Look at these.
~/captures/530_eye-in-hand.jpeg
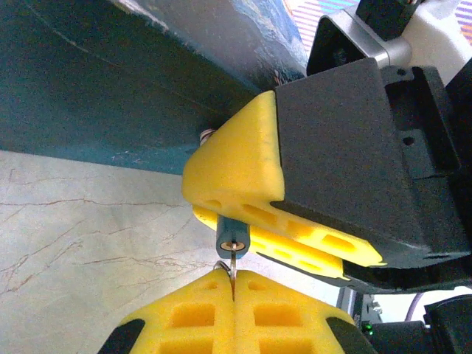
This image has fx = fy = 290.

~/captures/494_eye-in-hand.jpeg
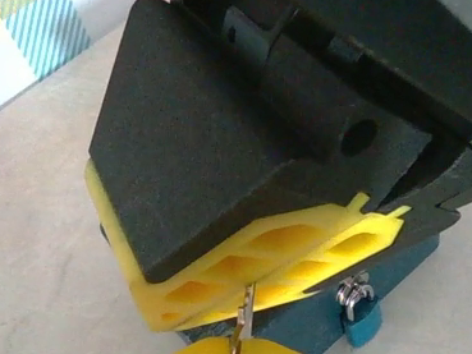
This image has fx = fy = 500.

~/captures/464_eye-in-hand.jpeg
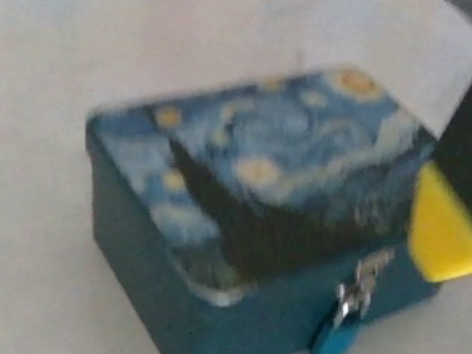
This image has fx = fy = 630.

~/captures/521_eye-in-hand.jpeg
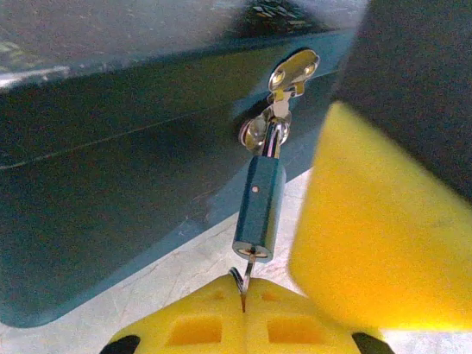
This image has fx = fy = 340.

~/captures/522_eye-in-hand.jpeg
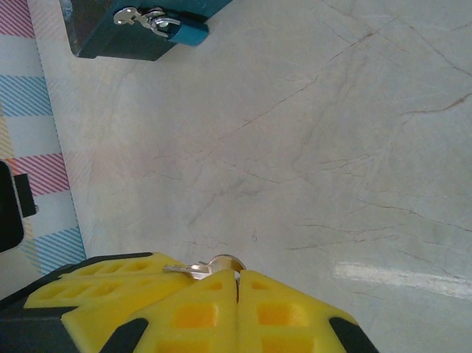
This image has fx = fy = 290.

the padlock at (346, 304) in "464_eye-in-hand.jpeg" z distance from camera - 29 centimetres.
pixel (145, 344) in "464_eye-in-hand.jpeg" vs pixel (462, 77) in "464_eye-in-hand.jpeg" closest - Pixel (145, 344) in "464_eye-in-hand.jpeg".
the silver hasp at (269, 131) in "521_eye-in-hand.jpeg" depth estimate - 10 centimetres.
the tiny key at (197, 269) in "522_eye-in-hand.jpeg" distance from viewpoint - 10 centimetres.
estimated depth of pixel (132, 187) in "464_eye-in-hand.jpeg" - 28 centimetres.
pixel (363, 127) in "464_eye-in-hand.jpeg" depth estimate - 34 centimetres.
